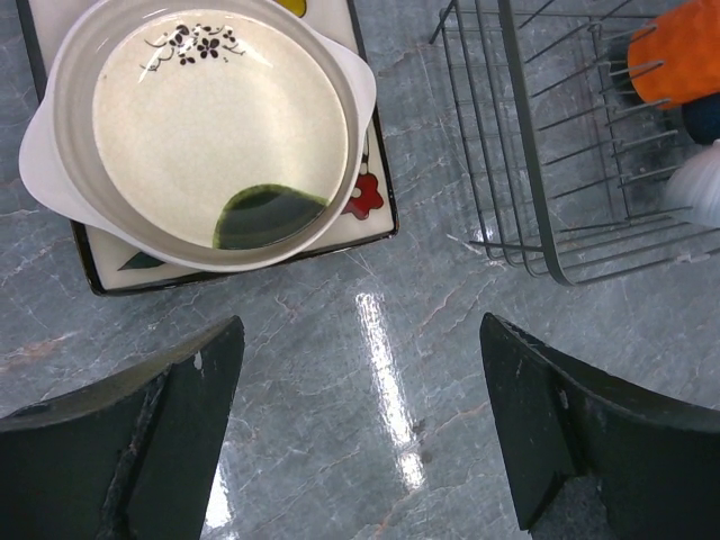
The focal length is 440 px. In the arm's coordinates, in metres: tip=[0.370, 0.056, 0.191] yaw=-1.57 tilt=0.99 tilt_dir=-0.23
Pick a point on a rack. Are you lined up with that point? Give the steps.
Rack: at (570, 162)
Spot straight below the gripper: (283, 315)
Offset right in the picture ~ 0.277 m
Offset up in the picture ~ 0.144 m
Picture right, in the arm's axes = (cos(yaw), sin(yaw)) = (cos(-1.57), sin(-1.57)) = (0.001, -1.000)
Picture up, in the arm's axes = (-sin(yaw), cos(yaw)) = (1.000, 0.001)
Move = offset right * picture right + offset up * picture up = 0.277 * (0.001, -1.000) + 0.144 * (1.000, 0.001) = (0.144, -0.277) m
New position = tip + move = (0.370, 0.056) + (0.144, -0.277) = (0.514, -0.221) m
Distance to move = sqrt(0.144**2 + (-0.277)**2) = 0.312 m
Lined up (within 0.02 m)? 0.312 >= 0.02, so no
